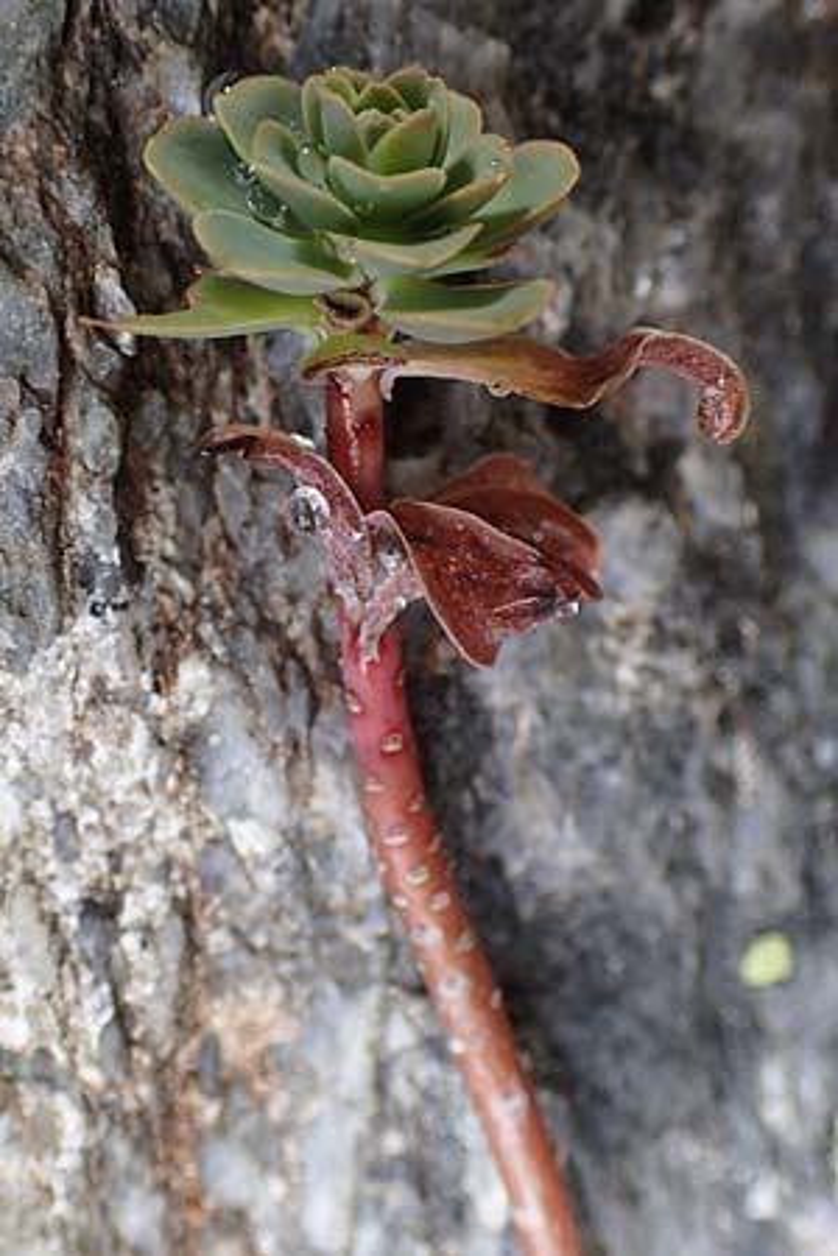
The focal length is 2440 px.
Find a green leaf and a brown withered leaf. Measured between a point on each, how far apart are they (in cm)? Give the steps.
Green leaf: at (224, 314), depth ≈ 18.8 cm
Brown withered leaf: at (568, 372), depth ≈ 19.7 cm
Gap in the image plane ≈ 2.7 cm
Depth gap = 19.7 − 18.8 = 0.9 cm
Straight-line distance = √(gap in the image plane² + depth gap²) = √(2.7² + 0.9²) = 2.8 cm
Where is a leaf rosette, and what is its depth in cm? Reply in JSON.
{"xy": [353, 207], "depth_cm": 18.6}
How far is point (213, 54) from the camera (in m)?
0.215
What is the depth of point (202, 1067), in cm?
23.5
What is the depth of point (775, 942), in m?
0.261
